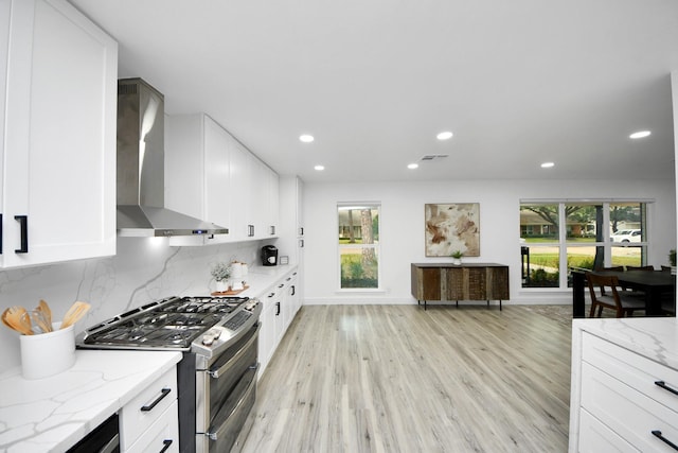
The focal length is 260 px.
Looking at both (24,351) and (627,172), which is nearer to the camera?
(24,351)

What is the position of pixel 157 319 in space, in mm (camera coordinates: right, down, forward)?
(-1177, 604, 1713)

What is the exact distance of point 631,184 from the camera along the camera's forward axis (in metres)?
5.23

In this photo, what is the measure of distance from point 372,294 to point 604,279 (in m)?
3.43

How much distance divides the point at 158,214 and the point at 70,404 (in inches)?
38.4

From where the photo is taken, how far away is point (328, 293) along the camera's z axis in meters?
5.32

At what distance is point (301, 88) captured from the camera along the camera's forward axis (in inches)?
68.7

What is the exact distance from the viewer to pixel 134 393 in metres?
1.00

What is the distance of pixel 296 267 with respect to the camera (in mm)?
4324

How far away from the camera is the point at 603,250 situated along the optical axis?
5316 mm

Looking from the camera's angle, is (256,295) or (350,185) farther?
(350,185)

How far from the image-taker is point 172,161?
2.07 metres

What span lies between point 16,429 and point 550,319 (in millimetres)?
5785

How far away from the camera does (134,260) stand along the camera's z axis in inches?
72.4

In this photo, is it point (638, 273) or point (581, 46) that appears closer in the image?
point (581, 46)

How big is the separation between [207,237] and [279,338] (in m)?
1.72

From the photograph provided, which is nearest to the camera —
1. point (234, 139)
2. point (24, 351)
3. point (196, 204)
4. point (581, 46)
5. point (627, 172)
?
point (24, 351)

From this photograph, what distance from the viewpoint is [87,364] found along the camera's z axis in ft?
3.86

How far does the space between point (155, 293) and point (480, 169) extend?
14.9ft

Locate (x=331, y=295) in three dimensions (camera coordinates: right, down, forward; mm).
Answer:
(-160, 1385, 5316)

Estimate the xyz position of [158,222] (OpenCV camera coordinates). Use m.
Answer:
(-1.01, -0.02, 1.48)

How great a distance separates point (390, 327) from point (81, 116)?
4013mm

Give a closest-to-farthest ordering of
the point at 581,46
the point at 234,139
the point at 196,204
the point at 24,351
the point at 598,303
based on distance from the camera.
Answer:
the point at 24,351
the point at 581,46
the point at 196,204
the point at 234,139
the point at 598,303
